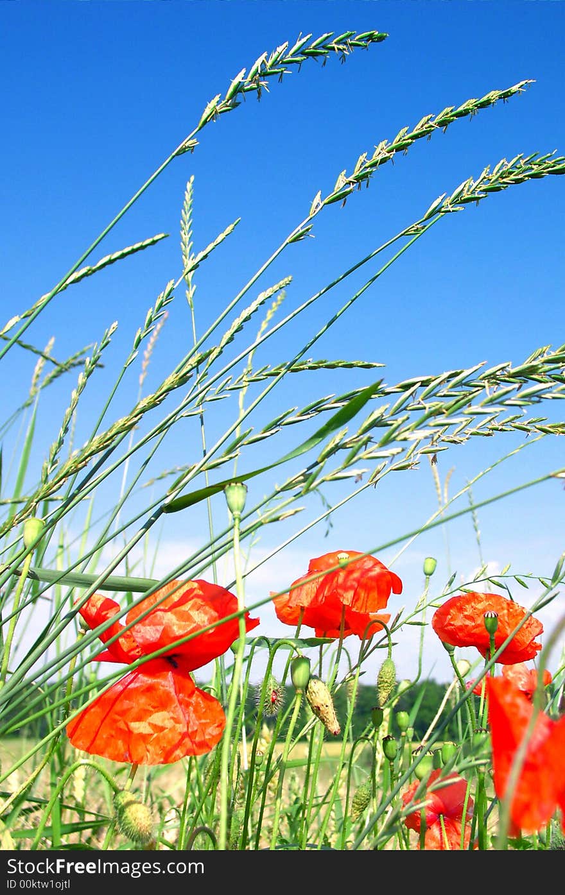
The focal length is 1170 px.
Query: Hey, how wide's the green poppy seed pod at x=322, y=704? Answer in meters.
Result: approximately 0.008 m
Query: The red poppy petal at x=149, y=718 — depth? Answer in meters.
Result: approximately 0.428 m
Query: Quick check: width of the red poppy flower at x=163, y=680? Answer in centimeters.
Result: approximately 7.3 cm
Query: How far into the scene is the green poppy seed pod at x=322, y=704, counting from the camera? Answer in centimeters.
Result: approximately 43.6 cm
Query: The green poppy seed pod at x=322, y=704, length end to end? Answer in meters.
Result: approximately 0.024 m
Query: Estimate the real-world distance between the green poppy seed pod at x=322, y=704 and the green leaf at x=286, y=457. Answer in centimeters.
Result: approximately 9.8 cm
